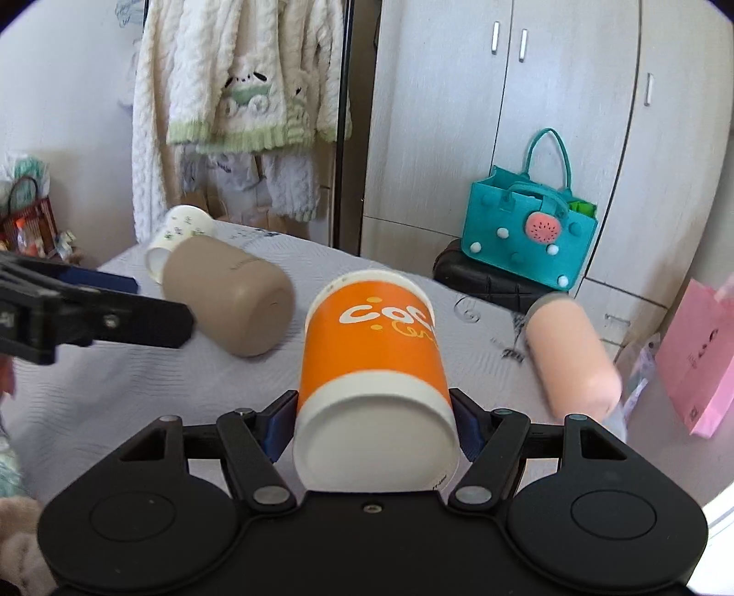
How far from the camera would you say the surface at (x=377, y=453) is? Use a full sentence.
Along the camera's viewing axis, the surface at (x=377, y=453) is 9.9 cm out.

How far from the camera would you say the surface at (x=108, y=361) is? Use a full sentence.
Along the camera's viewing axis, the surface at (x=108, y=361) is 23.6 cm out.

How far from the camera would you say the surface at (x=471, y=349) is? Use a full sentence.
Along the camera's viewing axis, the surface at (x=471, y=349) is 30.0 cm out.

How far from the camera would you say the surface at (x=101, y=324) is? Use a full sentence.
Along the camera's viewing axis, the surface at (x=101, y=324) is 9.1 cm out.

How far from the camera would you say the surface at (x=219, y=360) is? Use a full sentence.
Along the camera's viewing axis, the surface at (x=219, y=360) is 25.8 cm out.

